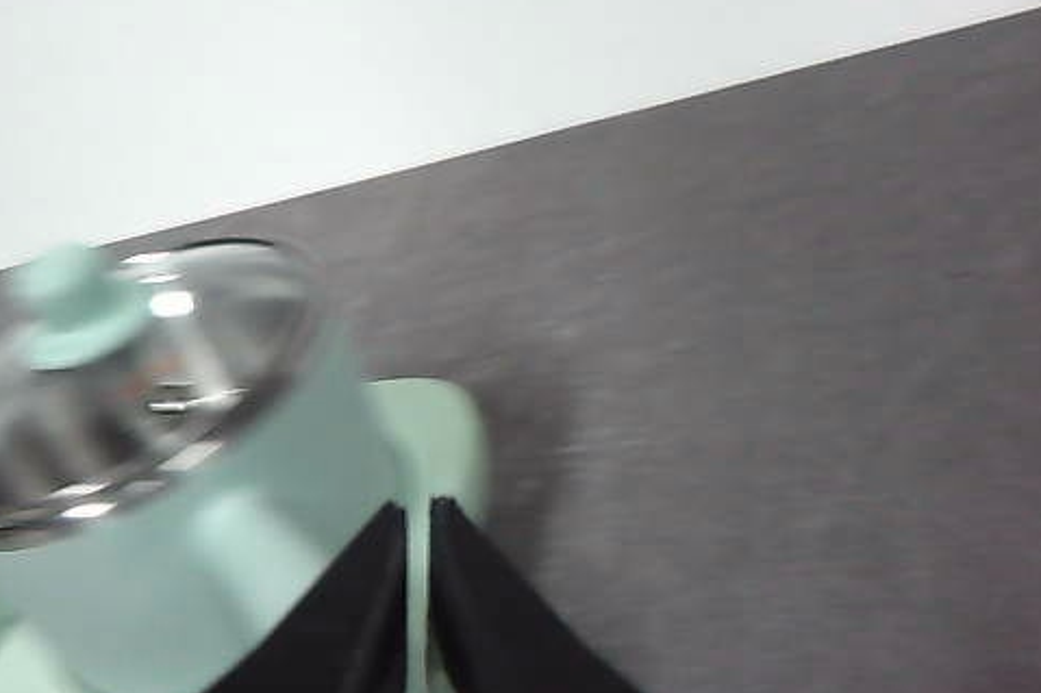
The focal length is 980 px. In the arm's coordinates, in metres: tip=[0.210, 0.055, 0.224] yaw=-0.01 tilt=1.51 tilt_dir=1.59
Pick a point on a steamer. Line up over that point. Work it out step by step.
Steamer: at (181, 500)
Spot straight below the gripper: below the image
Offset right in the image ≈ -0.100 m
Offset up in the image ≈ 0.136 m
Image right, in the arm's axes = (cos(yaw), sin(yaw)) = (cos(-0.01), sin(-0.01)) = (1.000, -0.010)
Image up, in the arm's axes = (-sin(yaw), cos(yaw)) = (0.010, 1.000)
Move = offset right × image right + offset up × image up = -0.100 × (1.000, -0.010) + 0.136 × (0.010, 1.000) = (-0.099, 0.137) m
Goal = tip + move = (0.210, 0.055) + (-0.099, 0.137) = (0.111, 0.192) m
Length of the move = √((-0.099)² + 0.137²) = 0.169 m
Lined up before the move (within 0.02 m)? 0.169 ≥ 0.02, so no
